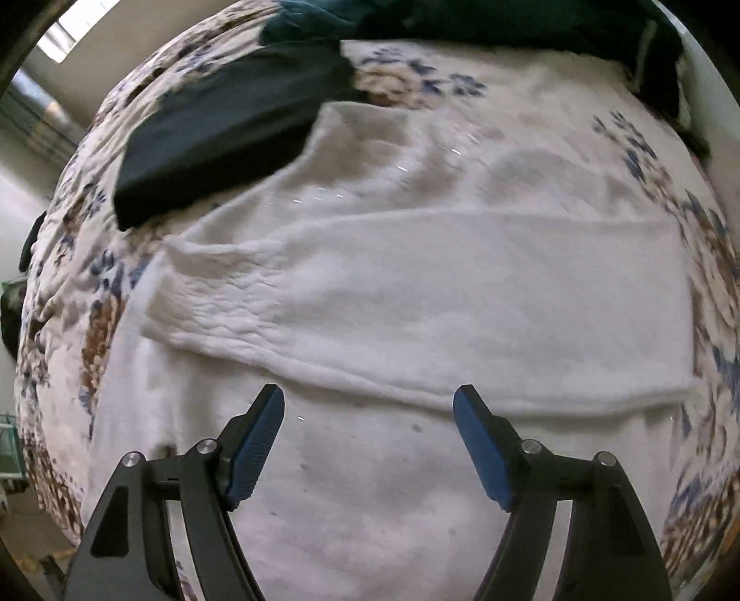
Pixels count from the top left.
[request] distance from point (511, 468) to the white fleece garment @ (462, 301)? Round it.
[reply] 13 cm.
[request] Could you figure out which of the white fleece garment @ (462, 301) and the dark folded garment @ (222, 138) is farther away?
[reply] The dark folded garment.
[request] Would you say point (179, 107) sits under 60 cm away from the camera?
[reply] Yes.
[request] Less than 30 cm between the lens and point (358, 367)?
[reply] Yes.
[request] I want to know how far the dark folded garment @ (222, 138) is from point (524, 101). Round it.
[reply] 35 cm.
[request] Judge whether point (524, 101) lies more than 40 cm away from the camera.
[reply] No.
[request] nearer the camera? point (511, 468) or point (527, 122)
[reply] Point (511, 468).
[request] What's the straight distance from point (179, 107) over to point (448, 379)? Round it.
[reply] 48 cm.
